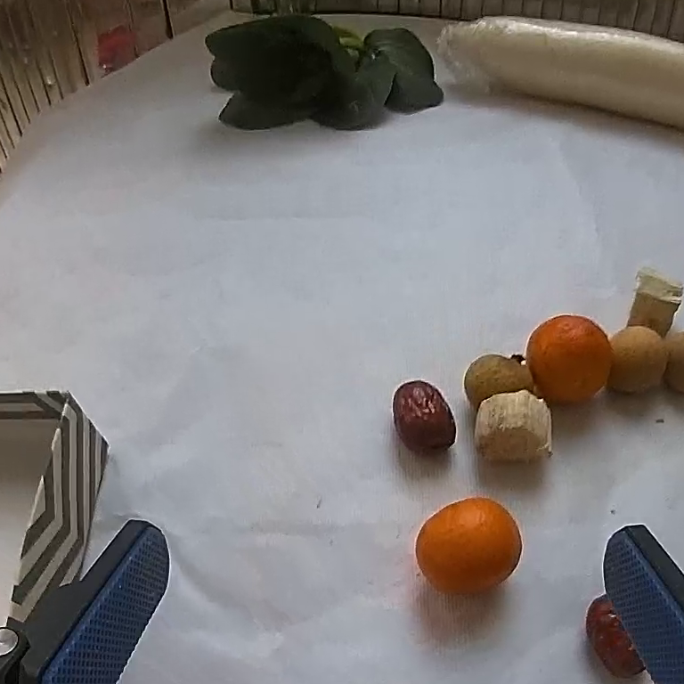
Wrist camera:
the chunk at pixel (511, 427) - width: 0.027 m
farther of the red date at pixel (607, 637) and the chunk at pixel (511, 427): the chunk
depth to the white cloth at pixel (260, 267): 0.258 m
